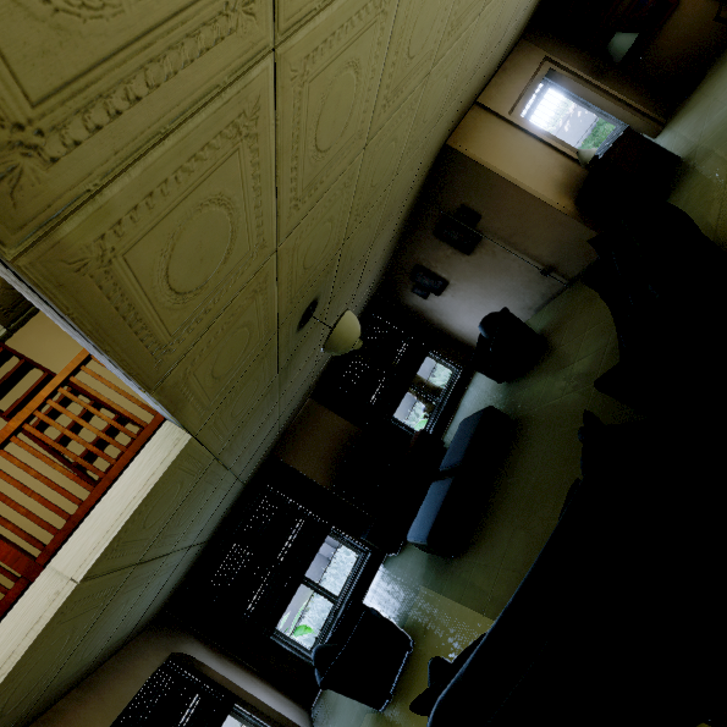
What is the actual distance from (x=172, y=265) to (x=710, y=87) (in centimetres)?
802

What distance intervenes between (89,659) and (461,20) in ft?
20.0

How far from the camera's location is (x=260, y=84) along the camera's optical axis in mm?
1277

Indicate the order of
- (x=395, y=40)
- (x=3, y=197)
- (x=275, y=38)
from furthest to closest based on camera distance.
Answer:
(x=395, y=40) > (x=275, y=38) > (x=3, y=197)

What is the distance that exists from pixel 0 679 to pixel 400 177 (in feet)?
15.6

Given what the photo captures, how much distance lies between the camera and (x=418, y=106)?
323cm

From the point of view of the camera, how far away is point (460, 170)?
18.9 ft

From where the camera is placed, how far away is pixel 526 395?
5.48 m

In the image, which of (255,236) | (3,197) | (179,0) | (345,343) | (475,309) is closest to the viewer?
(3,197)

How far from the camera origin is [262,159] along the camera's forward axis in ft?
4.99

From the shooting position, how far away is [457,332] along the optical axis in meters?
8.84

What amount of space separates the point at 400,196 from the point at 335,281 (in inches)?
59.7

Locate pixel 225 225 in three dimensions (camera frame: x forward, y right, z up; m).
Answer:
(1.54, -0.54, 0.54)

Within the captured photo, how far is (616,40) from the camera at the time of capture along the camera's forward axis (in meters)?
6.39

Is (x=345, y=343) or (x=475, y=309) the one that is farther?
(x=475, y=309)

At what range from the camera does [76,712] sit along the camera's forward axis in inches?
125

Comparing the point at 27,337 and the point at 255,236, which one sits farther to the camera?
the point at 27,337

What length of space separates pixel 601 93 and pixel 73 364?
8.49 m

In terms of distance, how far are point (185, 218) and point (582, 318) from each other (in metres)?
5.27

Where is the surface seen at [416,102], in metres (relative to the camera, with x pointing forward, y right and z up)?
(3.08, 0.40, 2.01)

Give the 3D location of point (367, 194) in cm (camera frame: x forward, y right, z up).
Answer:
(328, 3, 139)

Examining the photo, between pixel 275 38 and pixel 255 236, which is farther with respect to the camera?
pixel 255 236

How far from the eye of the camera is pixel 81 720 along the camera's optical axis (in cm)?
314
